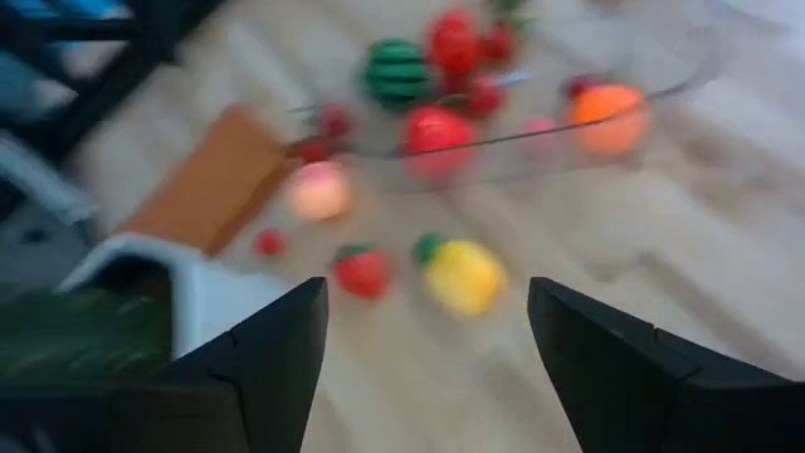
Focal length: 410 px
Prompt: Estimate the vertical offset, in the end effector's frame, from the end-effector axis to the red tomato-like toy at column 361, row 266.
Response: Down 87 millimetres.

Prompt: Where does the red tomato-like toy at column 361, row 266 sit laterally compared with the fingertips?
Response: Left 42 millimetres.

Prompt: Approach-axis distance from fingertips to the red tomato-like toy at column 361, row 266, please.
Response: 195 millimetres.

